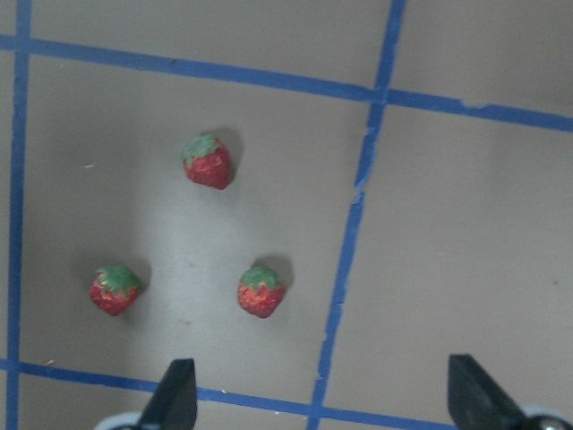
Q: Estimate the distance between the camera and the spot at pixel [252, 252]. (Unit: inches) A rough figure will do.
A: Approximately 12 inches.
Q: Give an estimate of the distance between the spot at pixel [197, 319] and the spot at pixel [235, 120]. (Unit: inches) A rough figure will do.
A: Roughly 6 inches in a straight line.
Q: Report the point-to-point distance between the spot at pixel [384, 400] and the spot at pixel [497, 161]. (Unit: inches) A rough figure will do.
A: They're about 8 inches apart.
